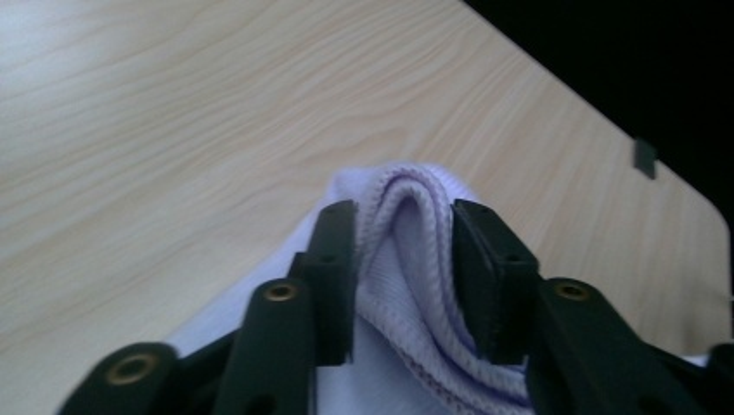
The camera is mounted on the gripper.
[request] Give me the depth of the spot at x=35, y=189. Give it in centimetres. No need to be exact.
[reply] The camera is 14cm from the spot at x=35, y=189.
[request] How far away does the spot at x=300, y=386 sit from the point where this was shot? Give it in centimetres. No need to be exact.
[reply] 5cm from the camera.
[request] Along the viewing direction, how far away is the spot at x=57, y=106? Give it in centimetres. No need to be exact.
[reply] About 16cm from the camera.
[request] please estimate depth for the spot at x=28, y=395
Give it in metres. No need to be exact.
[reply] About 0.11m from the camera.
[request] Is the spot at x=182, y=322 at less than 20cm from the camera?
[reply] yes
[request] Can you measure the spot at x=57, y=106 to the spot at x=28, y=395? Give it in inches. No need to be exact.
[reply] It's about 4in.
